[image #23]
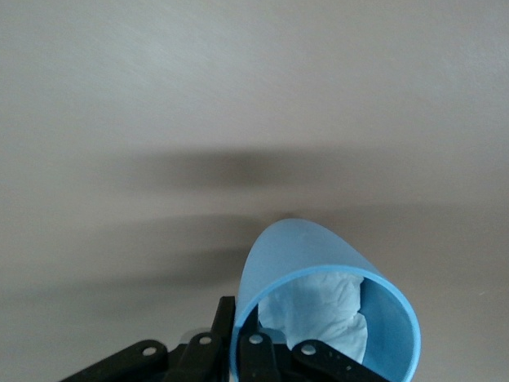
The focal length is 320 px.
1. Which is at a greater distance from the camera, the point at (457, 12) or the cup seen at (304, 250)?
The point at (457, 12).
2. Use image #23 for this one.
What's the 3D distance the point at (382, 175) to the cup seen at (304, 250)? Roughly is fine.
138 millimeters.
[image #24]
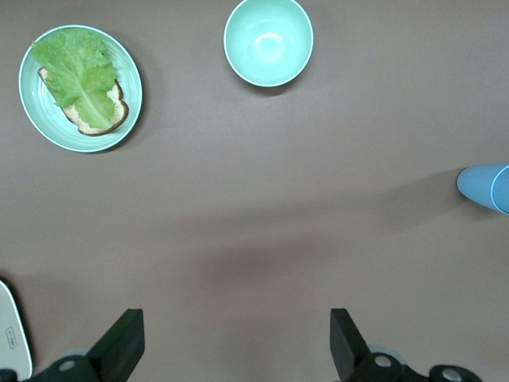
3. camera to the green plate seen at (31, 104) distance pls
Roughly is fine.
525 millimeters.
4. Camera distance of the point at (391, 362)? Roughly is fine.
101 millimeters.
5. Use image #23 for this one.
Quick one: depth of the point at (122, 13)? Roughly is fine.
204 millimeters.
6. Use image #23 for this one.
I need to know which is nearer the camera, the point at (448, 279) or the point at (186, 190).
The point at (186, 190).
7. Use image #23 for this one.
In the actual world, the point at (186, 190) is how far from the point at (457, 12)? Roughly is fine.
238 millimeters.
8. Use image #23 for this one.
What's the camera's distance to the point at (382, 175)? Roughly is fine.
255 millimeters.
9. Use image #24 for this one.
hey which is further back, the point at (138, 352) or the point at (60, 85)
The point at (60, 85).
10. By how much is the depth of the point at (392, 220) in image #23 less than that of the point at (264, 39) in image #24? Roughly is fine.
246 millimeters.
